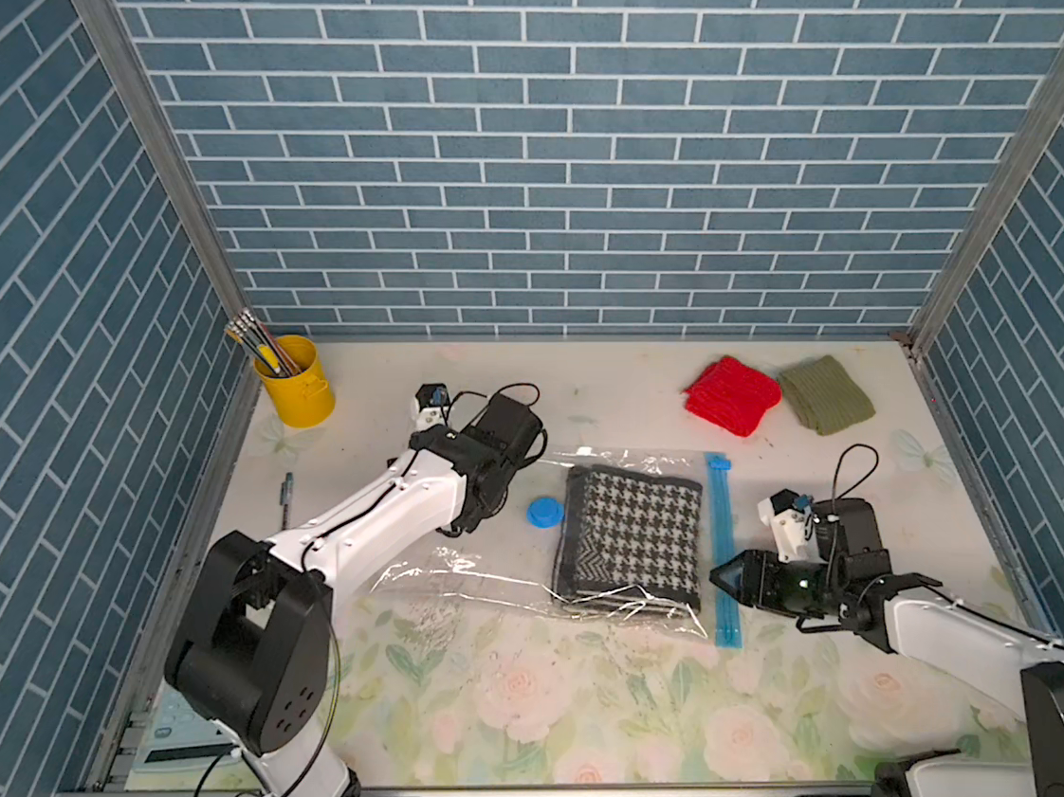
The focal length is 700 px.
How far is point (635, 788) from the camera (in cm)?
79.8
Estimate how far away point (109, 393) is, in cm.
86.6
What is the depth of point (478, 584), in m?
0.943
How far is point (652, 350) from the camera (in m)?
1.233
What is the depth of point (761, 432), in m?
1.095
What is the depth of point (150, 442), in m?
0.955
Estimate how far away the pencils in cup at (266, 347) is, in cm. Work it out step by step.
Edges: (237, 318), (295, 376)
True size ≈ 11.6 cm
Size in the image = √((295 - 237)² + (376 - 318)²) = 82 px
Distance from the camera = focal length · true size / size in the image = 700 · 11.6 / 82 = 99.0 cm
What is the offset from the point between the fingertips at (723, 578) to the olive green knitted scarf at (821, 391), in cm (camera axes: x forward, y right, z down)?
19.4, 20.0, -24.5
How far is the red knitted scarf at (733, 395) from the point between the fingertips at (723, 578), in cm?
31.4
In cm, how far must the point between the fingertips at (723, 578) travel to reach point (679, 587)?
6.1
